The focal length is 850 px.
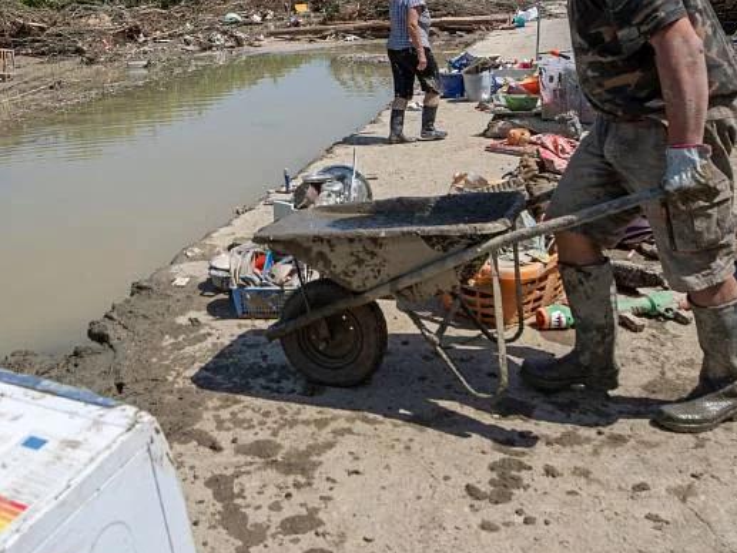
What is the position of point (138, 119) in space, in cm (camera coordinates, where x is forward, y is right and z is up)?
(1161, -326, 224)

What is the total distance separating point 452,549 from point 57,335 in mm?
2836

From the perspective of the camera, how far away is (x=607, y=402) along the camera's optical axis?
361cm

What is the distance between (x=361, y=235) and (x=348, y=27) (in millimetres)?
22655

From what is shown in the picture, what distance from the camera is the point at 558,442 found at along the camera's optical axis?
10.8 feet

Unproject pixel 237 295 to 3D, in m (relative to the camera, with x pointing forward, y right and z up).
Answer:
(4.39, -0.69, -0.10)

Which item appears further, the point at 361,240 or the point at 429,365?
the point at 429,365

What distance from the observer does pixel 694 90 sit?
9.74ft

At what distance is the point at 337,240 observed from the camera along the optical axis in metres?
3.25

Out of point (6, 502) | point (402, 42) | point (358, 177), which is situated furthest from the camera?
point (402, 42)

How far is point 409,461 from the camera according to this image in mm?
3167

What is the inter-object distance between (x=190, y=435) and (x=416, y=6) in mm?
6472

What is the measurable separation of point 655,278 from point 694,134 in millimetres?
1828

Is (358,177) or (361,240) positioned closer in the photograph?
(361,240)

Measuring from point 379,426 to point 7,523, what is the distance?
7.63 ft

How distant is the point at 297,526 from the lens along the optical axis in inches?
111

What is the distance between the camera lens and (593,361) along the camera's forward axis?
3.59m

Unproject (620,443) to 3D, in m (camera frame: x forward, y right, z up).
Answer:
(3.29, 0.86, -0.59)

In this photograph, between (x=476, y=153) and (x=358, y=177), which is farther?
(x=476, y=153)

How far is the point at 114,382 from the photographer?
3.86 m

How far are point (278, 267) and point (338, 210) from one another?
740 mm

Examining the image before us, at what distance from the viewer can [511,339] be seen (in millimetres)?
3850

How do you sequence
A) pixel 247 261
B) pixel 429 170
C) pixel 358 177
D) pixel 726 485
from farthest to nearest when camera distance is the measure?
pixel 429 170 > pixel 358 177 > pixel 247 261 > pixel 726 485
